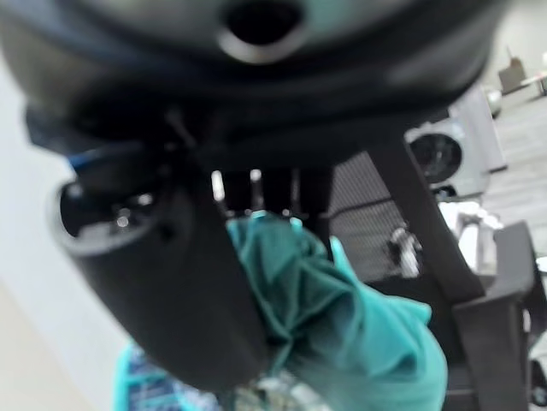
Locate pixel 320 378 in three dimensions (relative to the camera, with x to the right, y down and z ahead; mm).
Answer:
(18, 61, 97)

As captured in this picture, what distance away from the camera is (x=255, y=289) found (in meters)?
0.096

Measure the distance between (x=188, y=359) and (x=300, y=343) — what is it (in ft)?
0.140

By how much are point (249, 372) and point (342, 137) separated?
0.079m

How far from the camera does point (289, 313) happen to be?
3.73 inches

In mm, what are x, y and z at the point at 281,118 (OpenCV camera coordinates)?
(2, -21, 58)

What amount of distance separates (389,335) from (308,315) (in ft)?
0.113

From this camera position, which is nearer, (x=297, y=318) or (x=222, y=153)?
(x=222, y=153)

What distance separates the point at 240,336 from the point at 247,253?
0.030 meters

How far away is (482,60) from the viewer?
0.192 feet

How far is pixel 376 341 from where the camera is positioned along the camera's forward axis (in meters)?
0.100

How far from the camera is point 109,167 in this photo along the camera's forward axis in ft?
0.188

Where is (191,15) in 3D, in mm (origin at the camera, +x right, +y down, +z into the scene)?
(-13, -32, 42)

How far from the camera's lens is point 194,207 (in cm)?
6.2

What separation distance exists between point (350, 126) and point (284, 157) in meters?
0.019

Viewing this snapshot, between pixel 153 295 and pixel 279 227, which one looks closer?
pixel 153 295

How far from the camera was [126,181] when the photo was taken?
0.059 metres

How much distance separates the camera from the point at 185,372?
0.079 metres

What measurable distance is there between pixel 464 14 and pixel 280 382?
0.117m

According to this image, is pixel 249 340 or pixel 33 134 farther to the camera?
pixel 249 340

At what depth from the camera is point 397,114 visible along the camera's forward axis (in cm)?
6.2
